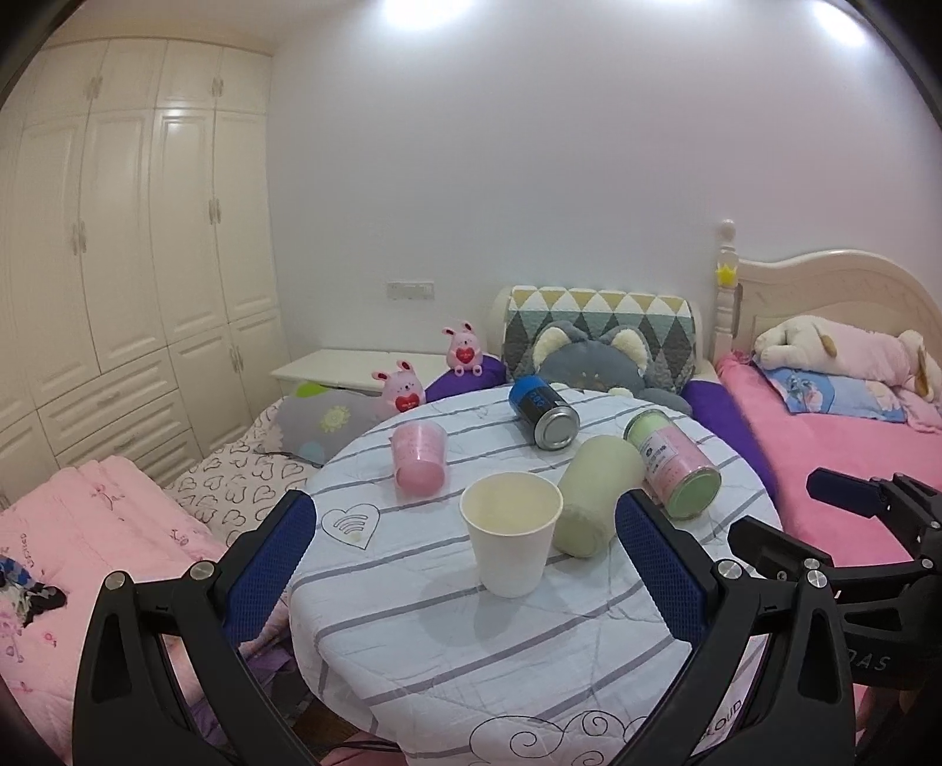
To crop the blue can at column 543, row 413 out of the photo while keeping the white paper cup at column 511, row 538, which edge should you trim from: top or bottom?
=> top
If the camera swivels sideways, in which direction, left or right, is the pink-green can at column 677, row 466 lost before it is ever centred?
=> left
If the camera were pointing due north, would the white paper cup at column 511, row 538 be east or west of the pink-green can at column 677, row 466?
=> west
